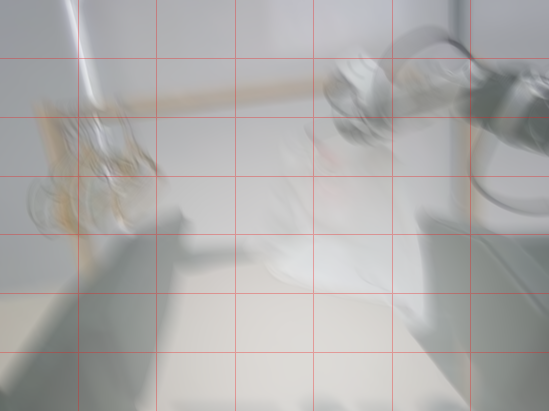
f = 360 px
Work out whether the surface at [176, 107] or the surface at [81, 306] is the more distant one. the surface at [176, 107]
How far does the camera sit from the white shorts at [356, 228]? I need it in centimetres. 62.9 centimeters
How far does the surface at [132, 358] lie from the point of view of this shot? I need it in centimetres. 6.6 centimeters
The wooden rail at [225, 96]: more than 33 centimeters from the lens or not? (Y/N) Y
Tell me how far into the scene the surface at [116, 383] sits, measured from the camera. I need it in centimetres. 6.7 centimeters
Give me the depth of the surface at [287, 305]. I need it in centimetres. 49.8 centimeters
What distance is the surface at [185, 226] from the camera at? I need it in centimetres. 10.2 centimeters
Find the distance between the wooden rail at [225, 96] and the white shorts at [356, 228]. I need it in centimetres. 32.8 centimeters
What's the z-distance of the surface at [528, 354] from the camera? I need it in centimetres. 6.4 centimeters
